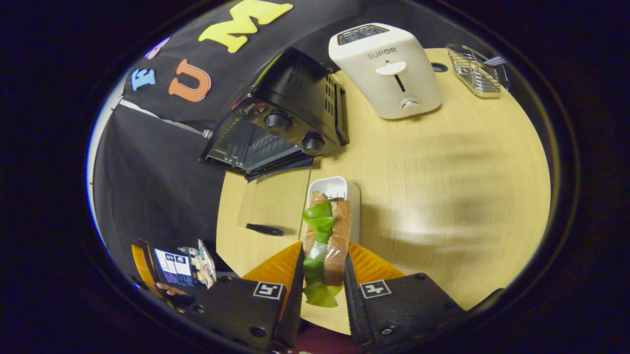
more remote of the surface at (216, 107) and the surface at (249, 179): The surface at (216, 107).
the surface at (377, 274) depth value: 78 mm.
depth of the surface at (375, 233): 194 mm.
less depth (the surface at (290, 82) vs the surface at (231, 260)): The surface at (290, 82).
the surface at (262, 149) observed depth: 422 mm.
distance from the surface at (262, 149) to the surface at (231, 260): 488 mm.
